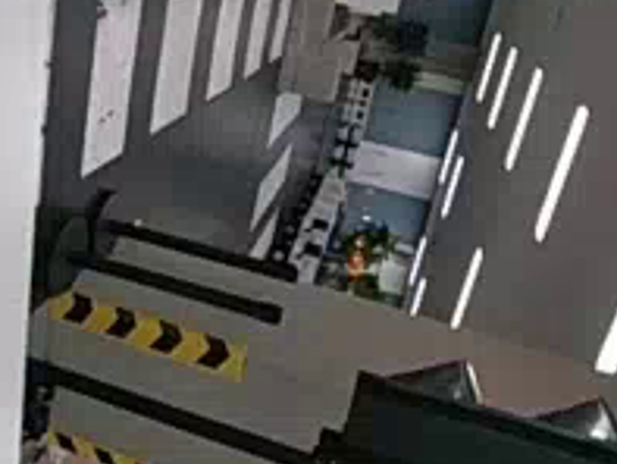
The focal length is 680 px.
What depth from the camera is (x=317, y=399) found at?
259.6 centimetres

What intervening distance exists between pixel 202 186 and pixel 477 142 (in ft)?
26.047

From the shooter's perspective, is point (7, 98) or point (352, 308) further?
point (352, 308)

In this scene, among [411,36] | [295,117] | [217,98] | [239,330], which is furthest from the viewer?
[411,36]

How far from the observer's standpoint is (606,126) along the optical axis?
561.6cm

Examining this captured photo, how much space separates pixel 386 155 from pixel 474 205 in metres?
5.211

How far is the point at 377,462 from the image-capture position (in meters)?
1.777

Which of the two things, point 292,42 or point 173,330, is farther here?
point 292,42

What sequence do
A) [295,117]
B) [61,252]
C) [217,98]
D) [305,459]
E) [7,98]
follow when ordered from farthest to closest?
[295,117] → [217,98] → [61,252] → [305,459] → [7,98]

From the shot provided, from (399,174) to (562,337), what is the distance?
403.88 inches

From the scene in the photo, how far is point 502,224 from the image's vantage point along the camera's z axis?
8.311m

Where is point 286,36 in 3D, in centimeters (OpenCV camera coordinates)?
(-21.6, -185.8, 638.6)

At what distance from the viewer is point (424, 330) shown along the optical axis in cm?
317.2

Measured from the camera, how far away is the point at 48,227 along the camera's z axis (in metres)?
2.402

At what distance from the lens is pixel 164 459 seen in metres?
2.769

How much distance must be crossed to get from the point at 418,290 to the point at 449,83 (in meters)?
4.575

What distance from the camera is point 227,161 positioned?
5216 mm

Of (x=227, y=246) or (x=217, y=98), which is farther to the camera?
(x=227, y=246)

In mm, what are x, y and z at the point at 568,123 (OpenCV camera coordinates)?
(2343, -1014, 6697)

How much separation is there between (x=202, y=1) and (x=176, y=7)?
0.408m

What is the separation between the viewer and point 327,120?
43.349ft

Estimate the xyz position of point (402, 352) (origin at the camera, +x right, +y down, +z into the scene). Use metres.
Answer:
(0.366, 0.489, 2.942)

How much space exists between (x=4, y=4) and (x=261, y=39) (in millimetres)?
4862
